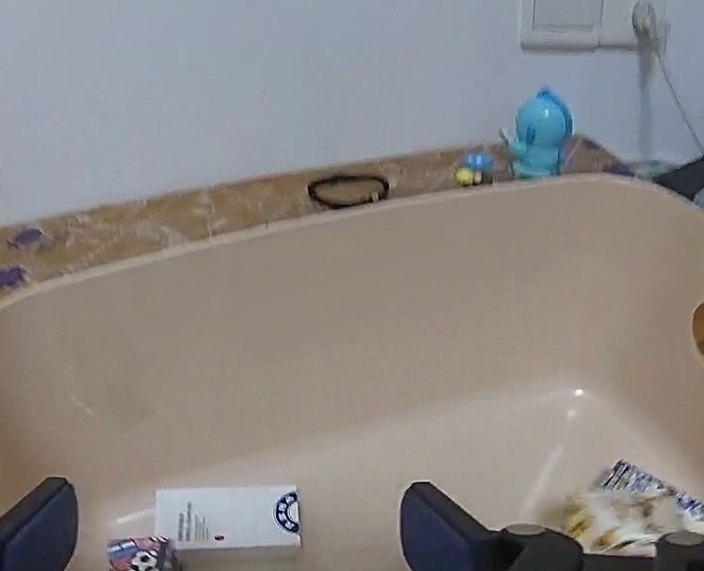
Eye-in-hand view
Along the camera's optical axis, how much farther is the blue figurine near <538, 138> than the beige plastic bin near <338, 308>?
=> 27.3 cm
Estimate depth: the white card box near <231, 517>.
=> 28.1 cm
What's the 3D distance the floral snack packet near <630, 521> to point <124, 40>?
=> 44.5 cm
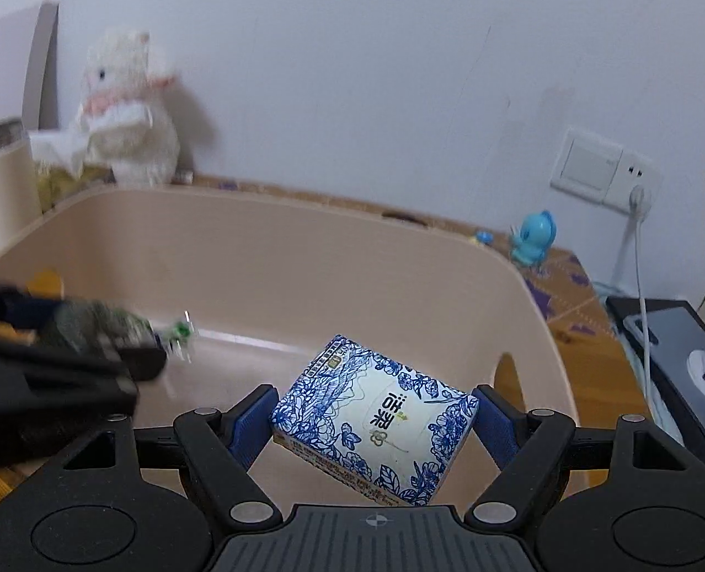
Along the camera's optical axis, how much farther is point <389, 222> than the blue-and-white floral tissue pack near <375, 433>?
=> 13.5 cm
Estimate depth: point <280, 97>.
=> 49.4 cm
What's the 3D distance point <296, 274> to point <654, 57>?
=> 53.1 cm
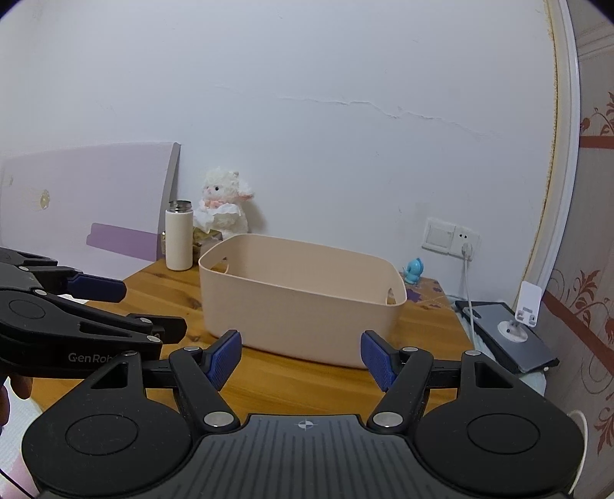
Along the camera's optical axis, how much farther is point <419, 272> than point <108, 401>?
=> 68.2 cm
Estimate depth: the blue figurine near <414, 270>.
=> 73.9 cm
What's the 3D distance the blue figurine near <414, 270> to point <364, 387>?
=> 45.5 cm
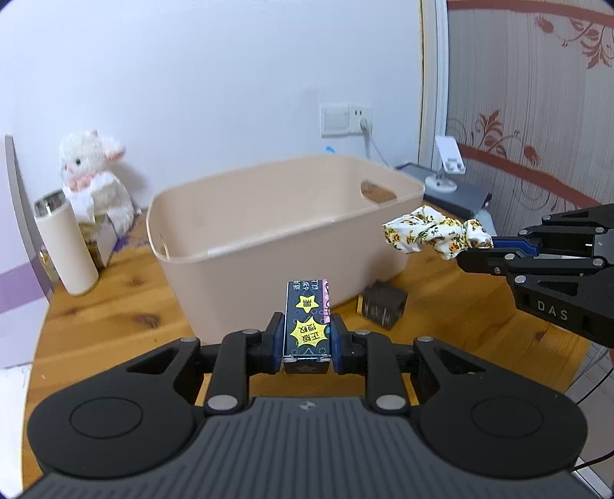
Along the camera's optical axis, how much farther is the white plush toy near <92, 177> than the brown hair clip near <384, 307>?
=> 14.5 cm
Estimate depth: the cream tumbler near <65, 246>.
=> 29.7 cm
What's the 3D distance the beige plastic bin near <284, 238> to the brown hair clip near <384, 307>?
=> 12.7 cm
